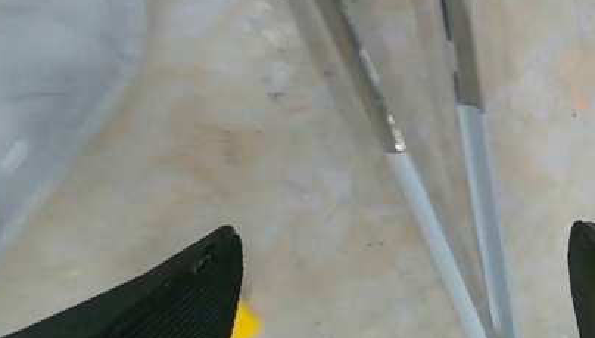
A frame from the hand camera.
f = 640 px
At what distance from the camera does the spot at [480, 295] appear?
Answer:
32.1 cm
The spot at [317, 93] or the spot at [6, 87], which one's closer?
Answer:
The spot at [6, 87]
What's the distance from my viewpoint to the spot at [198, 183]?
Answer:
26.0 cm
